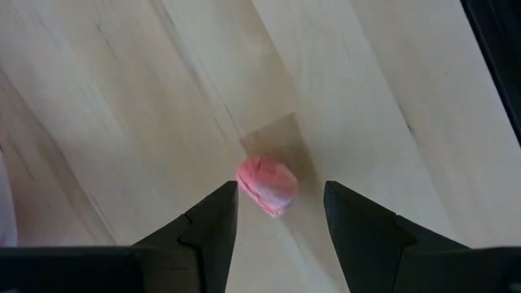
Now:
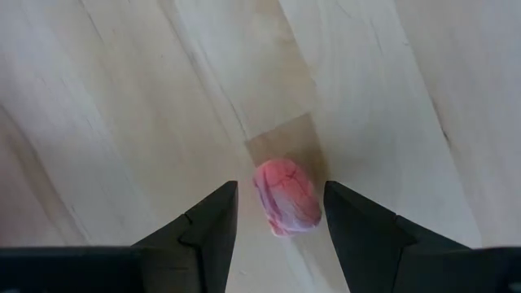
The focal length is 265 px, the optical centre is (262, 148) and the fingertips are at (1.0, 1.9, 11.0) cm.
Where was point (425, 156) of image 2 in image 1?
[394, 149]
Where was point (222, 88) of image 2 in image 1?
[218, 94]
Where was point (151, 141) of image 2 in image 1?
[159, 140]
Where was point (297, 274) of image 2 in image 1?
[290, 254]
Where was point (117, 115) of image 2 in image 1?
[129, 118]
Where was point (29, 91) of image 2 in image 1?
[54, 99]
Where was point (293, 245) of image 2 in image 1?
[285, 227]
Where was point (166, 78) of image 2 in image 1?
[170, 86]
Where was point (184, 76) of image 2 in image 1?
[185, 85]
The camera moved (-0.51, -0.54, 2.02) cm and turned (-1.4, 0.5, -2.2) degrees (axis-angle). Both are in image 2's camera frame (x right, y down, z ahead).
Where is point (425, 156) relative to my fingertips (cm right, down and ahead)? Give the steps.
In image 1: (394, 149)
Lens distortion: small
With the camera's turn undone = (394, 149) rotated by (1.4, -0.5, 2.2) degrees = (391, 148)
Parallax in x = 391 − 425 = -34 px
Pixels from centre = 391 − 262 = 129 px
Depth = (focal length × move right − pixels from centre × move ahead) / parallax = (265 × (-0.51) − 129 × 2.02) / (-34) = (-135.15 − 260.58) / (-34) = -395.73 / (-34) = 11.6 cm
Right of the camera = (x − centre x) × depth / focal length = (425 − 262) × 11.6 / 265 = 7.1 cm
Down from the camera = (y − centre y) × depth / focal length = (156 − 148) × 11.6 / 265 = 0.4 cm
From the fingertips = (right, down, depth) − fingertips = (7.1, 0.4, 11.6) − (1.0, 1.9, 11.0) = (6.1, -1.5, 0.6) cm
Between the fingers? no
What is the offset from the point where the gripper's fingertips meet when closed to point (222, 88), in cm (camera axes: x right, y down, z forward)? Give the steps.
In image 1: (218, 94)
Lens distortion: small
With the camera's turn undone = (218, 94) rotated by (1.4, -0.5, 2.2) degrees = (218, 85)
Parallax in x = 218 − 222 = -4 px, too small to triangulate
Depth ≈ 11.2 cm
Right of the camera = (x − centre x) × depth / focal length = (222 − 262) × 11.2 / 265 = -1.7 cm
Down from the camera = (y − centre y) × depth / focal length = (88 − 148) × 11.2 / 265 = -2.5 cm
From the fingertips = (right, down, depth) − fingertips = (-1.7, -2.5, 11.2) − (1.0, 1.9, 11.0) = (-2.7, -4.4, 0.2) cm
Between the fingers? no
